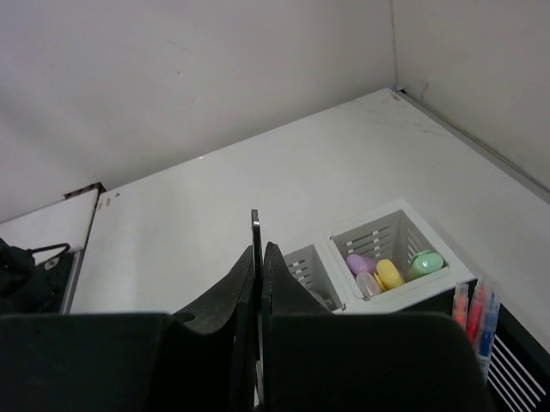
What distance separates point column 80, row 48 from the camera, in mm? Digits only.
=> 617
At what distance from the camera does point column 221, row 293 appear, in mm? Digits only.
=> 91
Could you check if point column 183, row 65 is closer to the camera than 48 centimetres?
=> no
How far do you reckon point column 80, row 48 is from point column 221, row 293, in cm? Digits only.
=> 70.6
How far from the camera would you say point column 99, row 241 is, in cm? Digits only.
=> 63.5
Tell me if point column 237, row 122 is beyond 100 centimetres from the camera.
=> no
